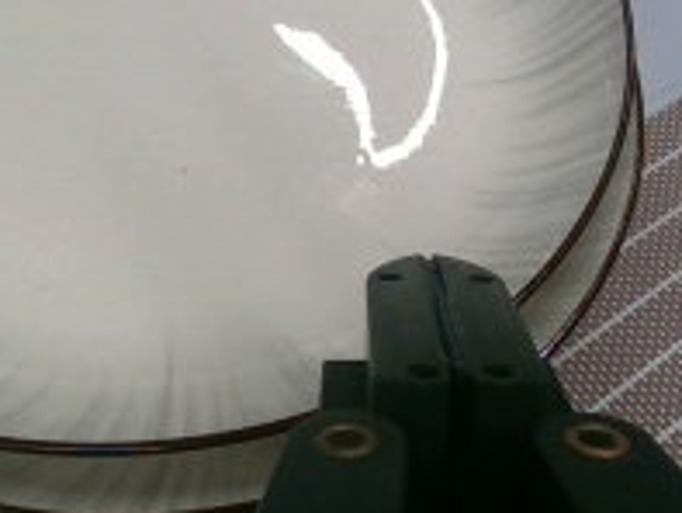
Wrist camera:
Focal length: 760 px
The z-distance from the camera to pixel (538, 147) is 17.5 centimeters.
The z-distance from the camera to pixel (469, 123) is 18.7 centimeters.
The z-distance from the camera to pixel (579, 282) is 15.5 centimeters.
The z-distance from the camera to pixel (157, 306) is 16.5 centimeters.
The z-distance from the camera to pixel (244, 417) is 14.7 centimeters.
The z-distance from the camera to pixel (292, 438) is 7.2 centimeters.
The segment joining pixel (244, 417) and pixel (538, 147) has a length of 9.1 centimeters.
